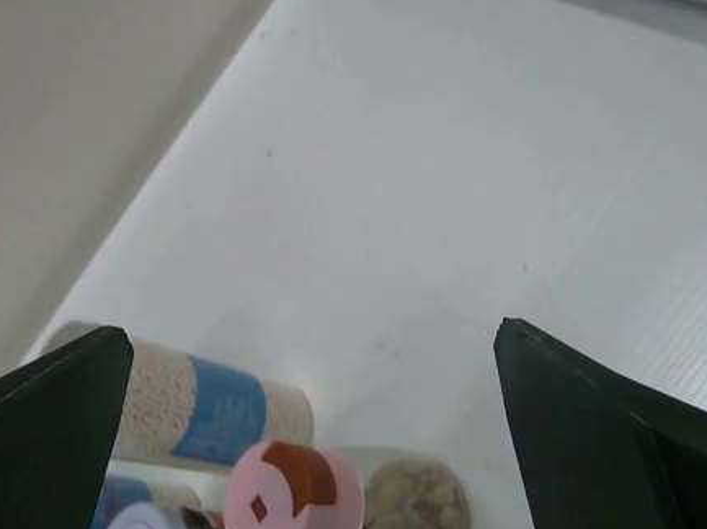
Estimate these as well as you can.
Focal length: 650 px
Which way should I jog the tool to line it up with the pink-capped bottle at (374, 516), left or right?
right
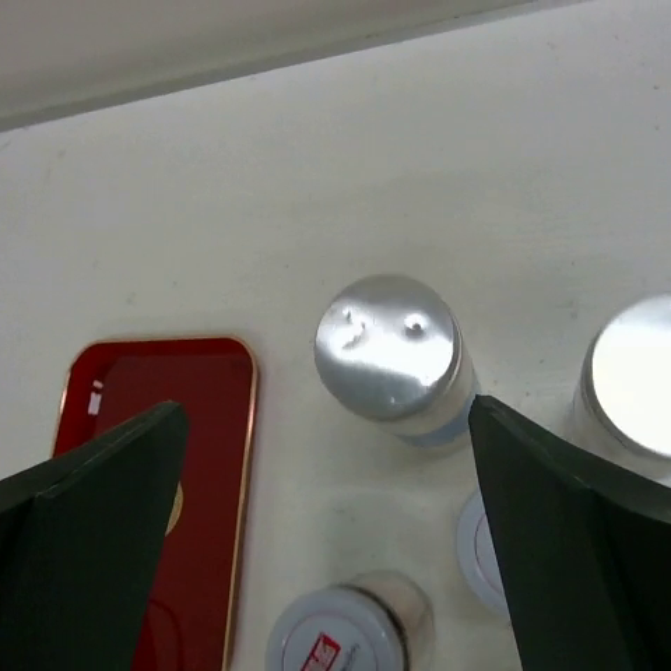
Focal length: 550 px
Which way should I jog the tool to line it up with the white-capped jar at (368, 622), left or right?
right
